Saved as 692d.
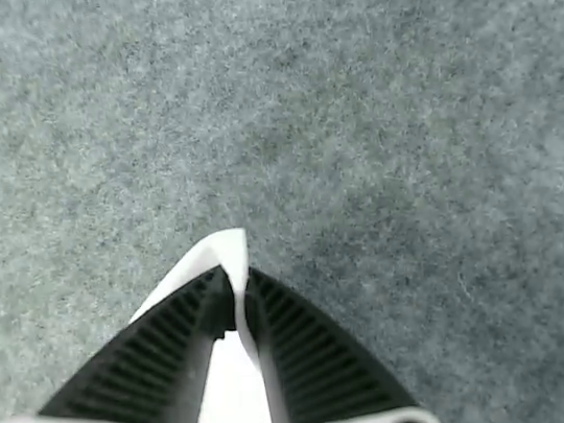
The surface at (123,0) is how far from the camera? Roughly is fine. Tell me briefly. I'd estimate 17 centimeters.
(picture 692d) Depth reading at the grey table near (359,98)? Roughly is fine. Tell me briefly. I'd estimate 16 centimeters.
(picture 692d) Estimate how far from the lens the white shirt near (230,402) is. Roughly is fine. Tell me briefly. Looks like 14 centimeters.
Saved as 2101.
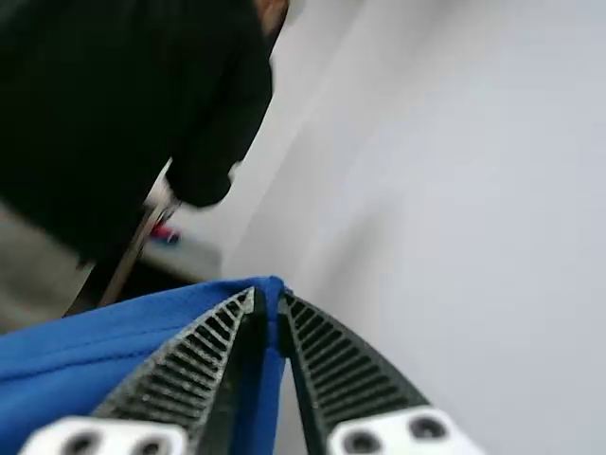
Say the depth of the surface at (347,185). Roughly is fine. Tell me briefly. The surface at (347,185) sits about 110 centimeters away.
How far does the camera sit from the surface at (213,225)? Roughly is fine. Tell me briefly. The camera is 174 centimeters from the surface at (213,225).
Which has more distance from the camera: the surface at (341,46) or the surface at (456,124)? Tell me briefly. That's the surface at (341,46).
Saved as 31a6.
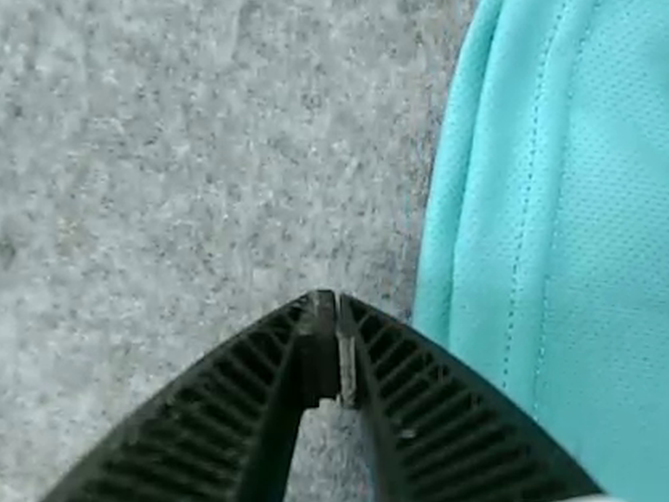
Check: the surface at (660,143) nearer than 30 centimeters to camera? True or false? true
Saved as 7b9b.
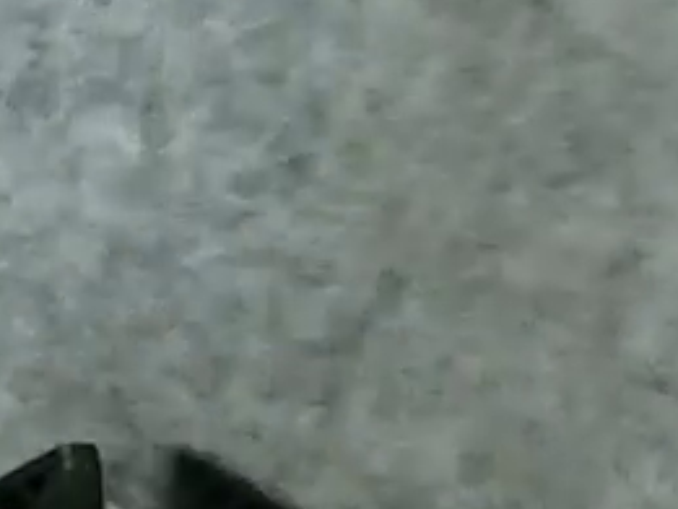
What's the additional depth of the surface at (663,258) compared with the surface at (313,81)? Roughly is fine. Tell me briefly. Estimated 2 centimeters.
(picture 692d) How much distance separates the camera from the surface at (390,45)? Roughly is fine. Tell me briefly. It's 16 centimeters away.
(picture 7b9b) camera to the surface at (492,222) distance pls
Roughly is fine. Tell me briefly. Its depth is about 15 centimeters.
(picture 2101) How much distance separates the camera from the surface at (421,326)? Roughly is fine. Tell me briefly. 62 centimeters or so.
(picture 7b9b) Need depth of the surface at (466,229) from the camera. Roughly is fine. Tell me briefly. I'd estimate 15 centimeters.
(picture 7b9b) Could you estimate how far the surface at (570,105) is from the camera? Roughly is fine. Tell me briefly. I'd estimate 15 centimeters.
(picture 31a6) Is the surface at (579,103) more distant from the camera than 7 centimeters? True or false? true
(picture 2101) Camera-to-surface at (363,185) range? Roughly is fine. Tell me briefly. I'd estimate 101 centimeters.
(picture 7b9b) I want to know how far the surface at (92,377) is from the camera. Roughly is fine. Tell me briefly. The camera is 13 centimeters from the surface at (92,377).
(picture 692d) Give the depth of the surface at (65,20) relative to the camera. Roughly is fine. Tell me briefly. I'd estimate 18 centimeters.
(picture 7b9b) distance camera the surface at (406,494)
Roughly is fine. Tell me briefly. About 15 centimeters.
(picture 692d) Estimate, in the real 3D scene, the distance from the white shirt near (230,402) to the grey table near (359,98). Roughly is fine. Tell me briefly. My estimate is 10 centimeters.
